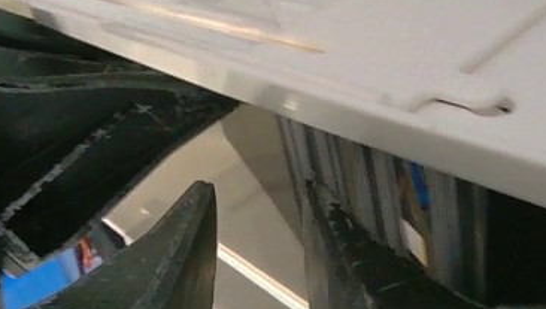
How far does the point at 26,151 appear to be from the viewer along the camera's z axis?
7.07 inches

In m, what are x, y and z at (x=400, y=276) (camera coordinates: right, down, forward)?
(0.018, 0.017, 0.090)

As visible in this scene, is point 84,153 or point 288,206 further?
point 288,206

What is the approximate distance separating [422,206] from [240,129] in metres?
0.104

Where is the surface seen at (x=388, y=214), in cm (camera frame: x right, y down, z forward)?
(2.6, 1.3, 14.5)

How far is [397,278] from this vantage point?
89 mm

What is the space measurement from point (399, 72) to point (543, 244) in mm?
43

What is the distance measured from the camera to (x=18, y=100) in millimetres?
169

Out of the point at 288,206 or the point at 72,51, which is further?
the point at 288,206

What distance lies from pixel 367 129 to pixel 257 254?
0.109 meters

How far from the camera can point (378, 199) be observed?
0.147 meters

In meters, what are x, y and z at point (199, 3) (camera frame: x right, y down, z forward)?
(-0.018, -0.036, 0.150)

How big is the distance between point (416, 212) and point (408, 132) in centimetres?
5.3

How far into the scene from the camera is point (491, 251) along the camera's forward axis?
0.400 ft

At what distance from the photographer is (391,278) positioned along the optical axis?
0.291 feet

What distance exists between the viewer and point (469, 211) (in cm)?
12.1

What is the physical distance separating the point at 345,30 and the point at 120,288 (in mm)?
63

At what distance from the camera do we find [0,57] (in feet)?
0.539

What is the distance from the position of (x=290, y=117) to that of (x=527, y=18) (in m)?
0.045

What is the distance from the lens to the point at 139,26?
145mm
